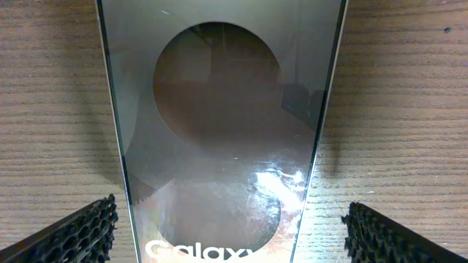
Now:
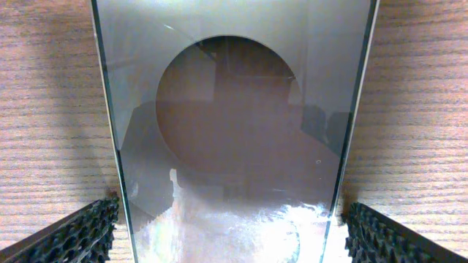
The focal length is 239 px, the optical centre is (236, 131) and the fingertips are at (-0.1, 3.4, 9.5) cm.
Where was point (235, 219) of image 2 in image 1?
[224, 188]
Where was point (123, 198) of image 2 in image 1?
[122, 171]
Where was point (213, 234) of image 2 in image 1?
[204, 203]
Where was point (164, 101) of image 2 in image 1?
[161, 82]
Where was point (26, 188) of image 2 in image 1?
[31, 160]
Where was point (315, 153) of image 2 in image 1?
[294, 128]
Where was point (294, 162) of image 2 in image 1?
[275, 137]
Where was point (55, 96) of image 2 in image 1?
[58, 74]
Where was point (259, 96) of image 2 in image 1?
[246, 77]
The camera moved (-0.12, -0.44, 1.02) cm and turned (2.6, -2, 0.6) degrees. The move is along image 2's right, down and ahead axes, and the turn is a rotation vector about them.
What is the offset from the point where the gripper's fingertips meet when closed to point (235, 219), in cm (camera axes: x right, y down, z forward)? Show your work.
Match in image 1: (224, 188)
Lens distortion: small
Without the rotation = (224, 188) rotated by (-2.6, 2, -0.6) degrees = (233, 200)
Parallax in y = 200 - 219 = -19 px
Pixels from centre = 200 - 131 = 69 px
Depth = (focal length * move down - pixels from centre * move ahead) / parallax = (239 * (-0.44) - 69 * 1.02) / (-19) = (-105.16 - 70.38) / (-19) = -175.54 / (-19) = 9.2 cm
Right of the camera = (x - centre x) * depth / focal length = (235 - 236) * 9.2 / 239 = 0.0 cm
Down from the camera = (y - centre y) * depth / focal length = (219 - 131) * 9.2 / 239 = 3.4 cm
From the fingertips = (right, down, depth) - fingertips = (0.0, 3.4, 9.2) - (-0.1, 3.4, 9.5) = (0.1, 0.0, -0.3) cm
Between the fingers? yes
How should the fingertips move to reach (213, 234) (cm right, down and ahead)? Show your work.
Match in image 1: (204, 203)
Lens distortion: small
Without the rotation = (204, 203) rotated by (-2.6, 2, -0.6) degrees = (213, 215)
Parallax in y = 215 - 234 = -19 px
Pixels from centre = 215 - 131 = 84 px
Depth = (focal length * move down - pixels from centre * move ahead) / parallax = (239 * (-0.44) - 84 * 1.02) / (-19) = (-105.16 - 85.68) / (-19) = -190.84 / (-19) = 10.0 cm
Right of the camera = (x - centre x) * depth / focal length = (213 - 236) * 10.0 / 239 = -1.0 cm
Down from the camera = (y - centre y) * depth / focal length = (234 - 131) * 10.0 / 239 = 4.3 cm
From the fingertips = (right, down, depth) - fingertips = (-1.0, 4.3, 10.0) - (-0.1, 3.4, 9.5) = (-0.9, 0.9, 0.5) cm
Between the fingers? maybe
